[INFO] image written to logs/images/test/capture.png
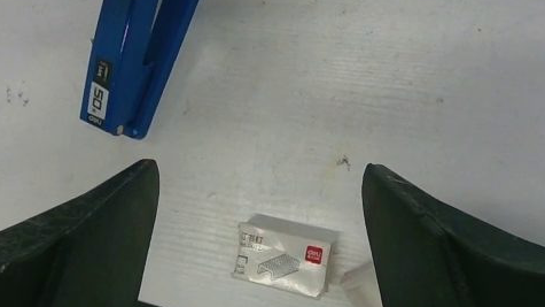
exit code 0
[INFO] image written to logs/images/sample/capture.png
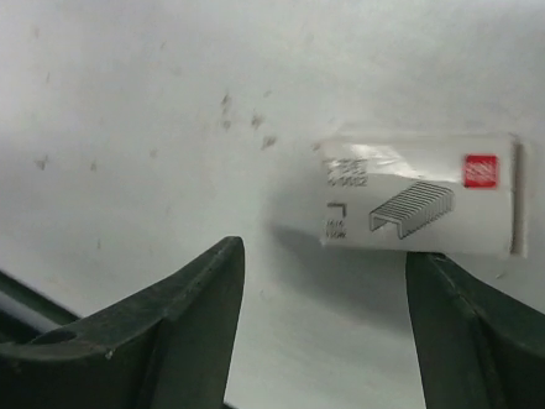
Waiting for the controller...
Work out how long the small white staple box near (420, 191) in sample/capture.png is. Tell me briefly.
I'd put the small white staple box near (420, 191) in sample/capture.png at 5.0 cm.
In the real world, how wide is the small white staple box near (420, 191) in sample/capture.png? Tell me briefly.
Just about 3.2 cm.
